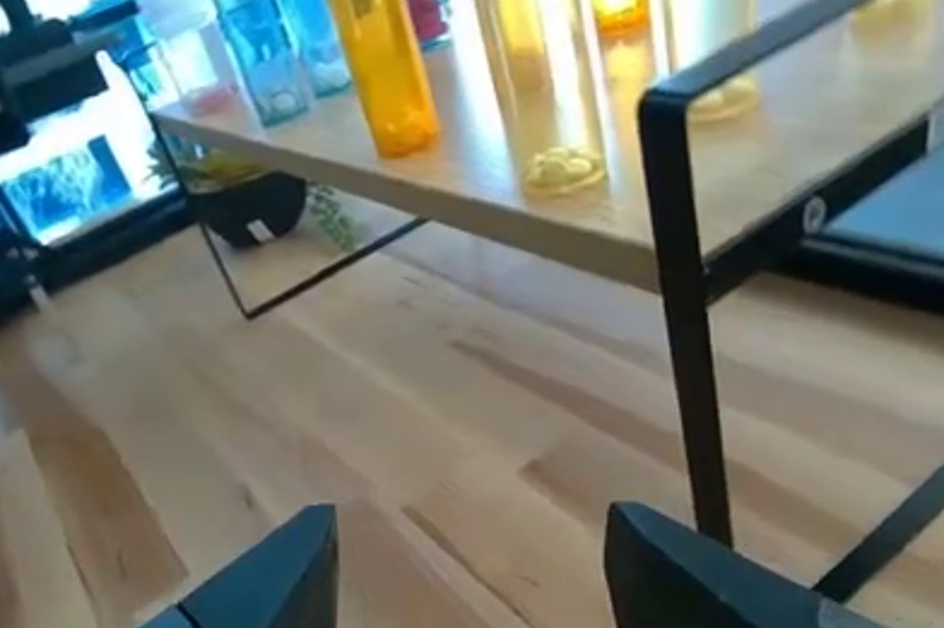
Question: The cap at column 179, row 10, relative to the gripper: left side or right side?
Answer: left

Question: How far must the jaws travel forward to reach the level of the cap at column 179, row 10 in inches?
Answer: roughly 12.7 inches

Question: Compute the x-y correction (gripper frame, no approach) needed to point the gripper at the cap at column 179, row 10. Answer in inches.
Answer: left 4.9 inches / up 4.0 inches

